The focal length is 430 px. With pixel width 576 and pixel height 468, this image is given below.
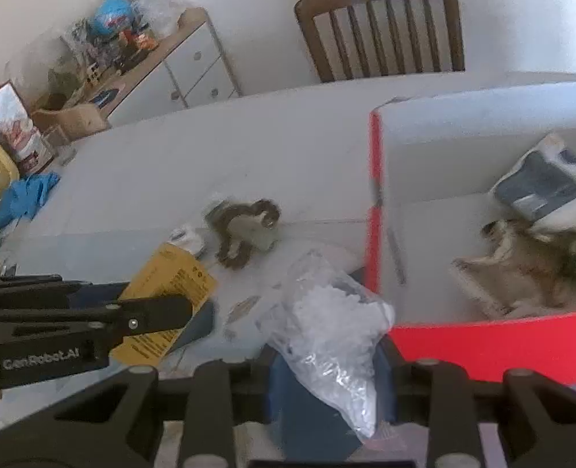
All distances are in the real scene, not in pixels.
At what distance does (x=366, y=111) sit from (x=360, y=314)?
1.513 feet

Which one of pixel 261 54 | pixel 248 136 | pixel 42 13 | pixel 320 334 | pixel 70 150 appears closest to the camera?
pixel 320 334

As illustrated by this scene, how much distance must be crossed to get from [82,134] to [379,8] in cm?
85.2

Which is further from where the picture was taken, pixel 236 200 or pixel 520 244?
pixel 236 200

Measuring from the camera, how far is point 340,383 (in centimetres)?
12.7

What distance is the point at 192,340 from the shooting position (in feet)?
1.249

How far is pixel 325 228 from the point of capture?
42.2 centimetres

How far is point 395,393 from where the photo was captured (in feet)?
0.312

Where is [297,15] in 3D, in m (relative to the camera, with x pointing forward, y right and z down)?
(1.078, 0.015, -0.607)

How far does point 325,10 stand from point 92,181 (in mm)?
782

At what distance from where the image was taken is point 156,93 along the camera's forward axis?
1045 mm

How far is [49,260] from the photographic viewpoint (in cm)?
58.0

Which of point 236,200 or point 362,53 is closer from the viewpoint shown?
point 236,200

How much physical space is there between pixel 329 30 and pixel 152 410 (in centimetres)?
123.7

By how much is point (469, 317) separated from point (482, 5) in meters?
1.101

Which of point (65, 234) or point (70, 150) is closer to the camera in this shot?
point (65, 234)

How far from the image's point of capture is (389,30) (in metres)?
1.109

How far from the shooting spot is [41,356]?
135 mm

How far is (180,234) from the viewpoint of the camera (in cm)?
45.4

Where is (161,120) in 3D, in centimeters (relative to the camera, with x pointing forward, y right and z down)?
(77.2, -24.5, -21.4)

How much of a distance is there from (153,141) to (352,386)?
2.232 feet

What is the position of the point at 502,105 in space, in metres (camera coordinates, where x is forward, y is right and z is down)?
(0.312, 0.176, -0.109)

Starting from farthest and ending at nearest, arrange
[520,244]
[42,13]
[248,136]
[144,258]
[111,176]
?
1. [42,13]
2. [111,176]
3. [248,136]
4. [144,258]
5. [520,244]
